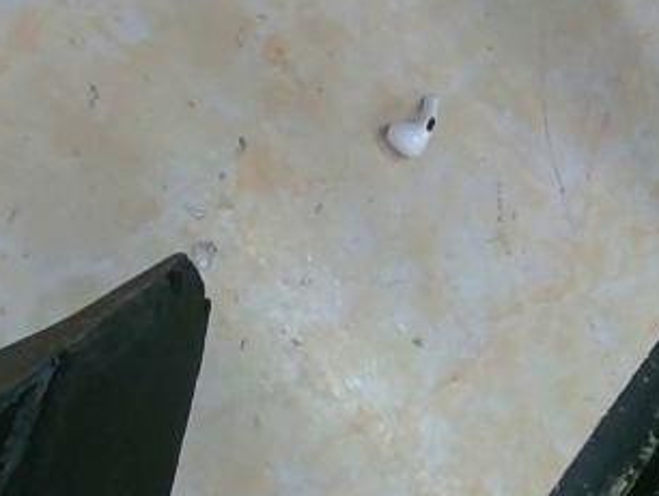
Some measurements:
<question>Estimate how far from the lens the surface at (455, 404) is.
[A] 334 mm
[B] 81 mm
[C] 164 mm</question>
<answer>A</answer>
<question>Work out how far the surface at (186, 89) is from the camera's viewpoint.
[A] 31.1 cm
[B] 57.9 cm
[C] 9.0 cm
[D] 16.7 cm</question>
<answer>A</answer>
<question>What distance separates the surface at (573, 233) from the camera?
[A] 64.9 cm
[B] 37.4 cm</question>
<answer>B</answer>
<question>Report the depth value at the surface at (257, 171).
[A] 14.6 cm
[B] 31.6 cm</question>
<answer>B</answer>
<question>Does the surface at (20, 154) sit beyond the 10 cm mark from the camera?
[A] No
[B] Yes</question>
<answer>B</answer>
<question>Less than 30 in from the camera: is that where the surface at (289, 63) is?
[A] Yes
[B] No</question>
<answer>A</answer>
